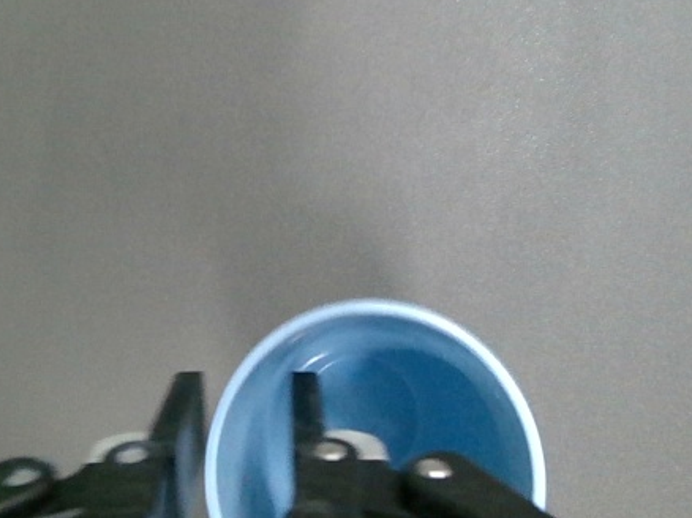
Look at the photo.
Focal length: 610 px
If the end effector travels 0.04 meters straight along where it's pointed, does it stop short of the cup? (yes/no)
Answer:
Yes.
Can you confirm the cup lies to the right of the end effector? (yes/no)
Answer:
Yes.
